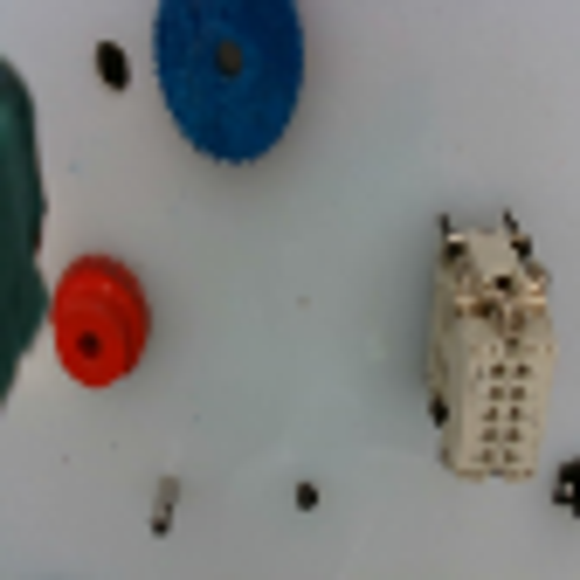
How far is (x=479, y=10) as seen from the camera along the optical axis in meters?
0.26

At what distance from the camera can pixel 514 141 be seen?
0.919ft

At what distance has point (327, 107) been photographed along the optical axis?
274 millimetres

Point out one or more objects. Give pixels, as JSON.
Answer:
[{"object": "blue gear", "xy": [224, 72]}, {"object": "red gear", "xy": [100, 321]}]

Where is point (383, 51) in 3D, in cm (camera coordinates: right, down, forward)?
(4.9, -12.9, 26.5)

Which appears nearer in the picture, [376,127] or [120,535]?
[376,127]

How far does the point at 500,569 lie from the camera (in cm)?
37.0

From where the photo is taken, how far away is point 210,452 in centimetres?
35.7

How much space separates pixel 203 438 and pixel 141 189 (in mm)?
173

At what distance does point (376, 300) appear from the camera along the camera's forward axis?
314 mm

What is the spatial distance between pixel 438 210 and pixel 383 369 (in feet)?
0.35

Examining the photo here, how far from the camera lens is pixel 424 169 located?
0.944ft

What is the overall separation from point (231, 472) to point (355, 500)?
0.09 meters

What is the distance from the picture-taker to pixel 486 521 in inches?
13.81

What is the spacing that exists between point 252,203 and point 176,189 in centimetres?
4.5

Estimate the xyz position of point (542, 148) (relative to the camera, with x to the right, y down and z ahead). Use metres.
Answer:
(0.144, -0.083, 0.281)
